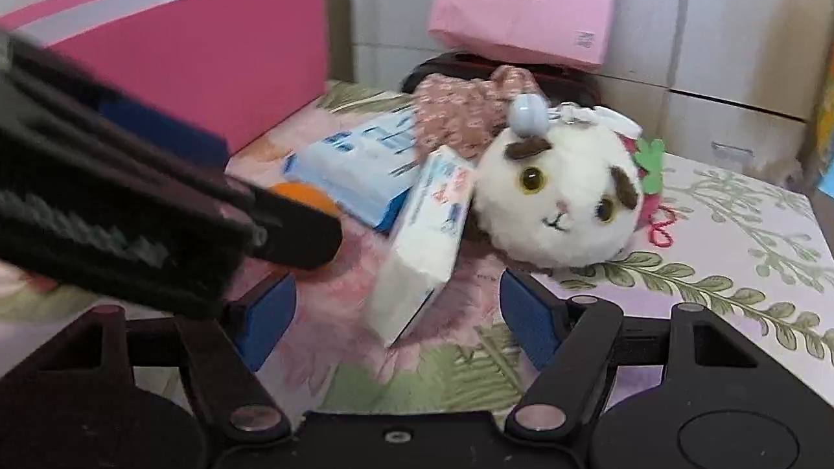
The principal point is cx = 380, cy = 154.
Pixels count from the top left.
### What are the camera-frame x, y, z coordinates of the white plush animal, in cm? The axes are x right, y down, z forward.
(6.1, 1.2, 17.9)

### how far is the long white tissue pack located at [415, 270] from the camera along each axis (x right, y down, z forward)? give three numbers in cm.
(0.6, 3.3, 15.8)

